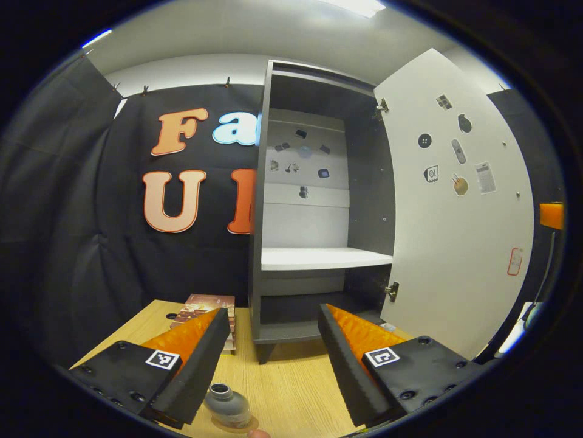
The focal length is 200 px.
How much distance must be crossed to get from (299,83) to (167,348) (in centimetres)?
70.1

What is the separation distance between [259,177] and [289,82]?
41.1 centimetres

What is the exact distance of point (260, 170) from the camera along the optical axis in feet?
1.217

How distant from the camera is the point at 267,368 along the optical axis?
0.363m

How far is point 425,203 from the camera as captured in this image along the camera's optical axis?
37.2 centimetres

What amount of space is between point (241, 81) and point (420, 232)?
1225 mm

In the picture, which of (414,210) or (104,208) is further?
(104,208)

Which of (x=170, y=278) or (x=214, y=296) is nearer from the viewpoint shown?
(x=214, y=296)

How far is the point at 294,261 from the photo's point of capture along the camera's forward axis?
423mm

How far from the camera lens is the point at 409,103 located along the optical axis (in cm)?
35.7

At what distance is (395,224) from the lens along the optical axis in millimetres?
489

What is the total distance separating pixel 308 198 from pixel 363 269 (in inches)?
13.68

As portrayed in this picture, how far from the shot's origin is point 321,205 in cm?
73.2

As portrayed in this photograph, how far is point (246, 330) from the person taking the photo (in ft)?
1.831

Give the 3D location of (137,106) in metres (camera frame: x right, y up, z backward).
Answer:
(-0.856, 0.759, -0.668)

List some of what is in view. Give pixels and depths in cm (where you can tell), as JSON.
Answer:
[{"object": "thin coaster", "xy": [243, 424]}, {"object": "small grey bottle", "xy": [228, 404]}, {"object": "grey cabinet", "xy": [257, 243], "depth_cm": 36.8}, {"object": "wooden table", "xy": [284, 389]}]

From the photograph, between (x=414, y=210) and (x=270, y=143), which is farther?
(x=270, y=143)

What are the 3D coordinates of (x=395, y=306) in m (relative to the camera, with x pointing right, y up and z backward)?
(0.286, -0.260, -0.418)
